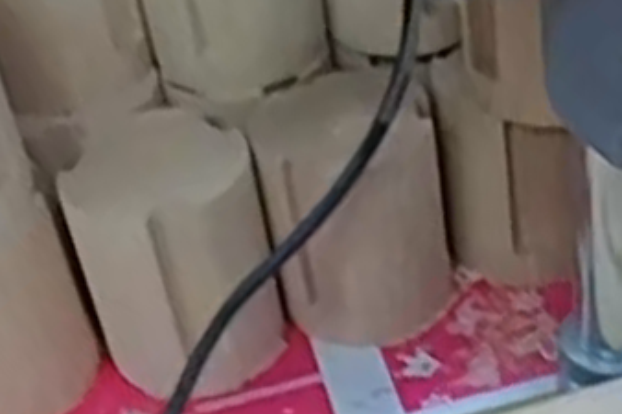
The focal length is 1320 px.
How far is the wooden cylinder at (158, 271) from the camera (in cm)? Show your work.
Edge pixels: (139, 111), (228, 394)
Real size ~ 12.7 cm
Size in pixels = sqrt((228 - 139)**2 + (394 - 111)**2) = 297 px
Distance = focal length * real size / size in pixels = 1320 * 12.7 / 297 = 56.4 cm
